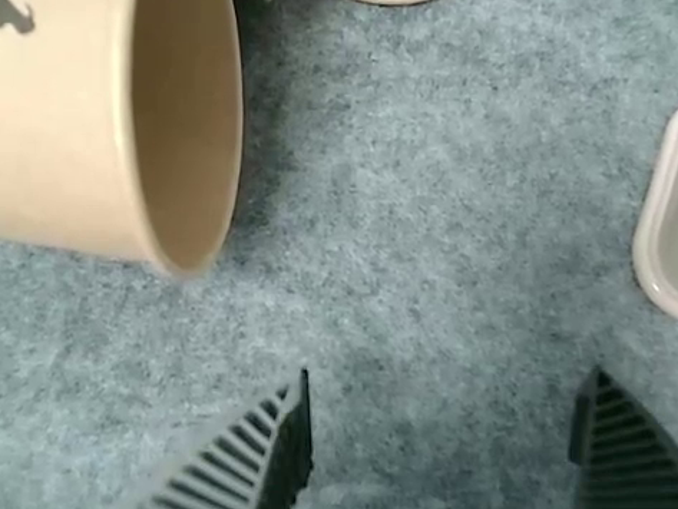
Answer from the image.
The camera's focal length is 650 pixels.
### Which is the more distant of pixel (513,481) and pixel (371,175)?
Pixel (371,175).

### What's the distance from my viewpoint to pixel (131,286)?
Approximately 19.6 cm.

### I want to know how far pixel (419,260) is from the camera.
Approximately 19.1 cm.

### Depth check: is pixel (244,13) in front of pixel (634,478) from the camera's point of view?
No.

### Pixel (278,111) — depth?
Approximately 20.7 cm.

